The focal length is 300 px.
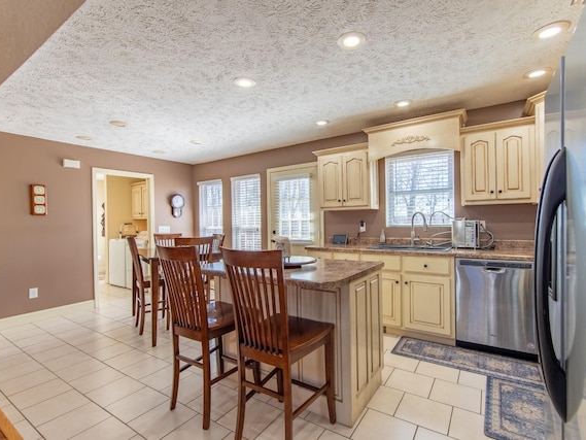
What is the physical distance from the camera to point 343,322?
1.87m

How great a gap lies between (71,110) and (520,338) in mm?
4963

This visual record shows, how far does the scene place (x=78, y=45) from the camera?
2098mm

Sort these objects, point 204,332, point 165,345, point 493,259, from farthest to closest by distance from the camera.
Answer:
point 165,345 → point 493,259 → point 204,332

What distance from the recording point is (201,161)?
239 inches

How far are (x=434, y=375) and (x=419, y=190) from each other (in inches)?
84.2

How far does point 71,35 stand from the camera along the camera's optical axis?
198 centimetres

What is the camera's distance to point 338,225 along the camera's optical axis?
443cm

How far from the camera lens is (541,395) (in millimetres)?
2094

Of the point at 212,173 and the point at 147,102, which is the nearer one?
the point at 147,102

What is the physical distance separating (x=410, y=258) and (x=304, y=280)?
5.90 feet

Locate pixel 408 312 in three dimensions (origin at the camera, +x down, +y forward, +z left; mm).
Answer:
(989, 3157, -1235)

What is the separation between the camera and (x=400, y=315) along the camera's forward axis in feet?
10.5

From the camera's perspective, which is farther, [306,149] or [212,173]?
[212,173]

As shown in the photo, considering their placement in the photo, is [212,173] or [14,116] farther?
[212,173]

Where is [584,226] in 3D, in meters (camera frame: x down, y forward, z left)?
(0.01, 0.62, -0.62)

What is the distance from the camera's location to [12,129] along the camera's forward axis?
3.90 m

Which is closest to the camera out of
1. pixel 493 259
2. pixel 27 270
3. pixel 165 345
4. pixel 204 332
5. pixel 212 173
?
pixel 204 332

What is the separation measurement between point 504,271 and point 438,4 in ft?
7.30

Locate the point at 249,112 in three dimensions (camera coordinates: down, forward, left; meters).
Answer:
(-1.21, 3.41, 0.48)

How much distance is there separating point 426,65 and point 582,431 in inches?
98.0

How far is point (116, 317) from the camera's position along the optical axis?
4.23 metres

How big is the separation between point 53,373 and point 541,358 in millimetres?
3500
